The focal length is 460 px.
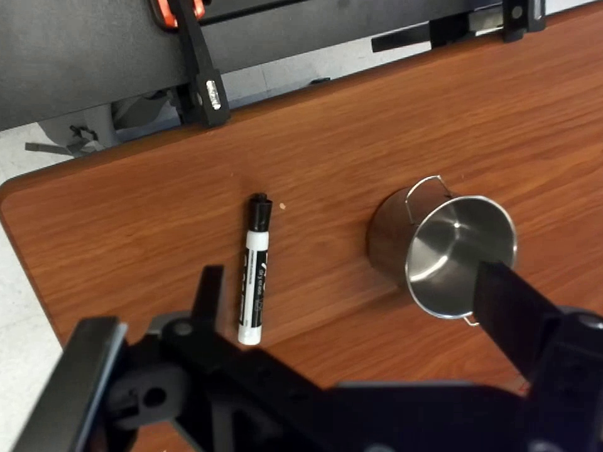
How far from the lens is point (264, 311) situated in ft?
1.273

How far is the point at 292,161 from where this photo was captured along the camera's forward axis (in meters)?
0.360

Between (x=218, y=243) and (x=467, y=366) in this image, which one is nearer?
(x=218, y=243)

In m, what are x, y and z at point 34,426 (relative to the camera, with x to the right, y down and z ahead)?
(-0.048, 0.036, 0.080)

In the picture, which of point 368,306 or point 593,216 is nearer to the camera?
point 368,306

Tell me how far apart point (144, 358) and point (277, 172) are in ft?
0.853

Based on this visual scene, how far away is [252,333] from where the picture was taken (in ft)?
1.239

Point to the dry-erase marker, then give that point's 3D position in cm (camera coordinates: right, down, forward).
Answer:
(255, 272), at (-3.6, 3.6, 36.2)

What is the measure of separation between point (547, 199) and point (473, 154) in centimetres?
10.2

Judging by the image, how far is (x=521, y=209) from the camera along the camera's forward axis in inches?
17.72

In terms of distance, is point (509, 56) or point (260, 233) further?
point (509, 56)

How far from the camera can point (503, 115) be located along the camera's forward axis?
0.412m

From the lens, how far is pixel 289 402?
0.082 metres

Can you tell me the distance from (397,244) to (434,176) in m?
0.084

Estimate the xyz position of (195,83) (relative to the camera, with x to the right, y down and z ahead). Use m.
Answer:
(-0.074, -0.099, 0.316)

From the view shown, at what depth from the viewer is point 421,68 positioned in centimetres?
37.3

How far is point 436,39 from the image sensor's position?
43.0 centimetres

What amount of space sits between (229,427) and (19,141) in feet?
3.536
